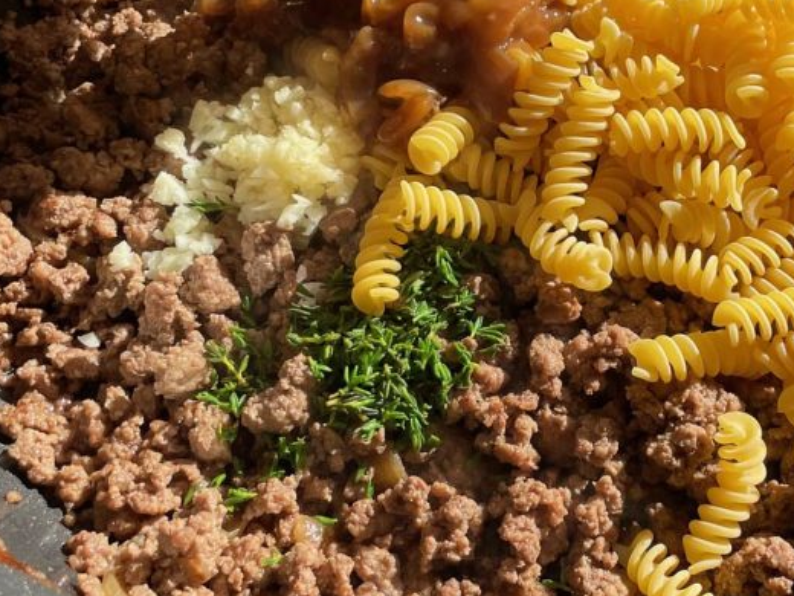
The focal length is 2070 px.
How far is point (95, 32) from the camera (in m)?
0.57
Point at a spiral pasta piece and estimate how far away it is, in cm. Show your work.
Location: (727, 491)
Endpoints: (697, 573), (752, 416)
Apparent span = sqrt((752 - 697)**2 + (573 - 416)**2) = 166 px
Actual span ~ 3.9 cm
Depth = focal length * actual span / apparent span = 2070 * 3.9 / 166 = 48.6 cm
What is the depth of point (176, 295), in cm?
51.8
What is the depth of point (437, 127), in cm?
52.3
